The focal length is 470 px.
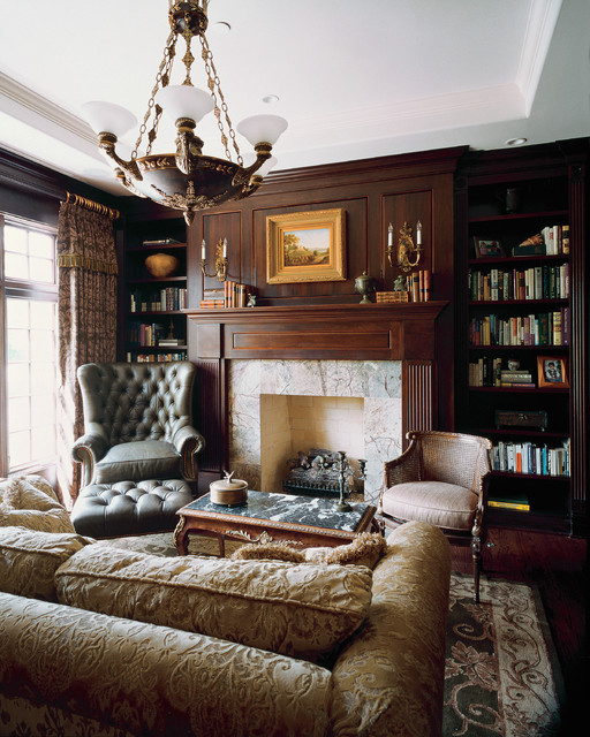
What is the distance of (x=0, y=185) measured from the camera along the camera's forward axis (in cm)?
339

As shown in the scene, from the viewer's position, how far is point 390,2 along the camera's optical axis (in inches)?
84.2

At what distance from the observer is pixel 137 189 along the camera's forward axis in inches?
82.3

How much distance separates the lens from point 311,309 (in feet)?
11.8

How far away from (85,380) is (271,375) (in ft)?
4.81

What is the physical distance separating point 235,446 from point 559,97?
3293 mm

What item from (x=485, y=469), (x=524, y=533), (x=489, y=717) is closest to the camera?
(x=489, y=717)

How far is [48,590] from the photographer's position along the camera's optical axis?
40.8 inches

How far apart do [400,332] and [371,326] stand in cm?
22

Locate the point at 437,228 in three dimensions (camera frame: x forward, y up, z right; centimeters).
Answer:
(348, 104, 105)

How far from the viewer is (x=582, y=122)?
115 inches

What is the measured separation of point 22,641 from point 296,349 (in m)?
3.03

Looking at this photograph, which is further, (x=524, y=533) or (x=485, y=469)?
(x=524, y=533)

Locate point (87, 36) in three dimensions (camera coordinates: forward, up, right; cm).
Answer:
(237, 167, -105)

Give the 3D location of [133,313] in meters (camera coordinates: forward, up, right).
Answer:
(4.50, 0.52, -1.55)

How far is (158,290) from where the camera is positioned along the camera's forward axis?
15.7 ft

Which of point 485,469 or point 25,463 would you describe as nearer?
point 485,469

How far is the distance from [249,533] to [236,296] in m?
2.09

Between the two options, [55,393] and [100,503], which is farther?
[55,393]

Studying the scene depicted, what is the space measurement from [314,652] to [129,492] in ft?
7.82

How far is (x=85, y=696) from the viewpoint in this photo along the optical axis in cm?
83

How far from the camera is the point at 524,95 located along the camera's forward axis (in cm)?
280

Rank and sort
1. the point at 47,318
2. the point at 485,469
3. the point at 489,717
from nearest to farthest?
the point at 489,717 → the point at 485,469 → the point at 47,318
